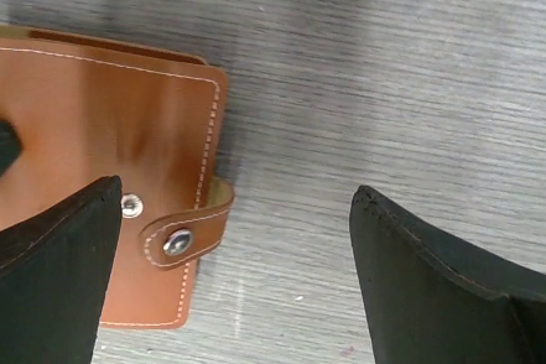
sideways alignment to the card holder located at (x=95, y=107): 0.042 m left
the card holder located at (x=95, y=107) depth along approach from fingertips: 0.020 m
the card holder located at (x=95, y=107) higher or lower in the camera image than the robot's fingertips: higher
